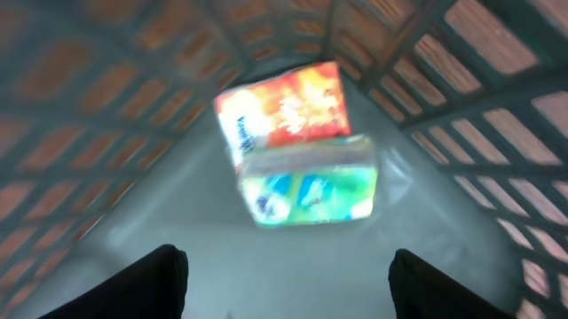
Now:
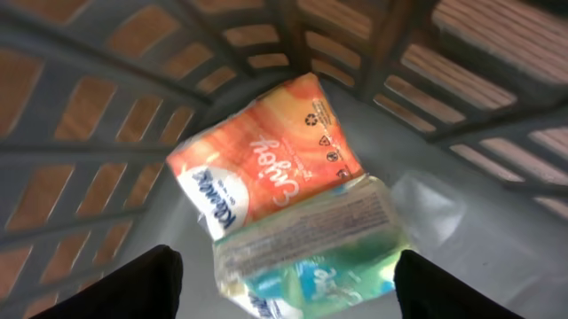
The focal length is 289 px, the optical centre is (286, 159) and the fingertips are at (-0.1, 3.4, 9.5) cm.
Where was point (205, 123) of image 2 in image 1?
[246, 80]
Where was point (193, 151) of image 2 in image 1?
[236, 97]
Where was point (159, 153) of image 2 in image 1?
[210, 95]
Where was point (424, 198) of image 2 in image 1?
[387, 170]
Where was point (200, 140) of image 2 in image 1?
[244, 90]
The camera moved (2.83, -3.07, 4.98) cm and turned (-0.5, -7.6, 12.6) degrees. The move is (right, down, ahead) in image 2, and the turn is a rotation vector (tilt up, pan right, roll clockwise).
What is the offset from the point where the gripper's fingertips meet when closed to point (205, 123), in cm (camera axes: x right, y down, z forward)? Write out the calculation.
In image 1: (246, 80)
Lens distortion: small
Without the rotation = (246, 80) rotated by (0.5, 7.6, -12.6) degrees = (268, 85)
Parallax in x = 268 - 205 = 63 px
Pixels from centre = 268 - 286 = -18 px
Depth = (focal length * move right - pixels from centre * move ahead) / parallax = (289 * 2.83 - (-18) * 4.98) / 63 = (817.87 - (-89.64)) / 63 = 907.51 / 63 = 14.4 cm
Right of the camera = (x - centre x) * depth / focal length = (205 - 286) * 14.4 / 289 = -4.0 cm
Down from the camera = (y - centre y) * depth / focal length = (123 - 159) * 14.4 / 289 = -1.8 cm
Offset = (right, down, depth) - fingertips = (-4.0, -1.8, 14.4) - (-0.1, 3.4, 9.5) = (-3.9, -5.2, 4.9) cm
Is that point where the fingertips would close? no
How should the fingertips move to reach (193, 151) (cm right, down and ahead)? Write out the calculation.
In image 1: (236, 97)
Lens distortion: small
Without the rotation = (236, 97) rotated by (0.5, 7.6, -12.6) degrees = (262, 104)
Parallax in x = 262 - 193 = 69 px
Pixels from centre = 262 - 286 = -24 px
Depth = (focal length * move right - pixels from centre * move ahead) / parallax = (289 * 2.83 - (-24) * 4.98) / 69 = (817.87 - (-119.52)) / 69 = 937.39 / 69 = 13.6 cm
Right of the camera = (x - centre x) * depth / focal length = (193 - 286) * 13.6 / 289 = -4.4 cm
Down from the camera = (y - centre y) * depth / focal length = (151 - 159) * 13.6 / 289 = -0.4 cm
Offset = (right, down, depth) - fingertips = (-4.4, -0.4, 13.6) - (-0.1, 3.4, 9.5) = (-4.3, -3.8, 4.1) cm
Is that point where the fingertips would close? no
